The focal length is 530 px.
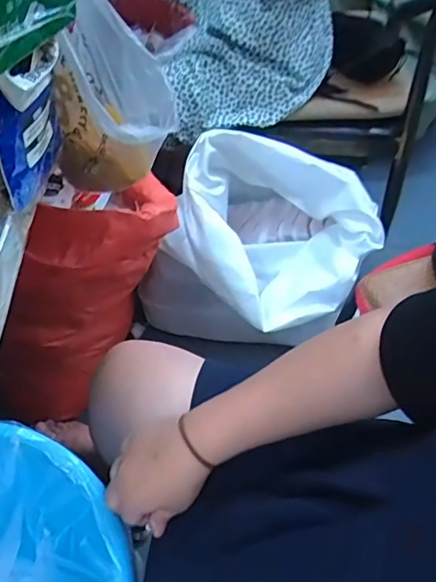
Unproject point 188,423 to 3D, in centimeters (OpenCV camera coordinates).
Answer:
(-2.8, 12.5, 50.3)

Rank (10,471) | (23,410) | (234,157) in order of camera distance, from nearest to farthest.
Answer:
(10,471) → (234,157) → (23,410)

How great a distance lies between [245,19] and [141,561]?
0.995 meters

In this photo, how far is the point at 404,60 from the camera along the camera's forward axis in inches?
43.83

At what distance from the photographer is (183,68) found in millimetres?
1101

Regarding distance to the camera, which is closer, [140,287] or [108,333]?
[108,333]

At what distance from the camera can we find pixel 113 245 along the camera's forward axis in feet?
2.634

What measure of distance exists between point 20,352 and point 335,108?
803mm

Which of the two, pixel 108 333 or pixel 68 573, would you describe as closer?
pixel 68 573

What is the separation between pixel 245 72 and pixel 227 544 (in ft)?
3.006

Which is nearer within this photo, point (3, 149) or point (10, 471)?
point (3, 149)

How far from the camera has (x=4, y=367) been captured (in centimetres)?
101.4

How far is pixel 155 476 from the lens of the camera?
0.503 metres

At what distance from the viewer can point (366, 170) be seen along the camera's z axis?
3.982 ft

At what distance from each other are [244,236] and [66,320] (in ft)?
1.249

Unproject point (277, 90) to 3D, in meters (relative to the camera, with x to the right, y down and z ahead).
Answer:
(0.122, -0.411, 1.089)

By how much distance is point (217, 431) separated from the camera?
493mm

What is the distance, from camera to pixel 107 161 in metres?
0.636

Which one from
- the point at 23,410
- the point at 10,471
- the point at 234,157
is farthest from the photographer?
the point at 23,410

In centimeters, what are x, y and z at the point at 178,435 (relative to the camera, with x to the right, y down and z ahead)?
(-3.7, 13.6, 49.6)

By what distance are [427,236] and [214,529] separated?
1.439 meters

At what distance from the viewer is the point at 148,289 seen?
3.864 feet

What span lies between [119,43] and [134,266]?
43.7cm
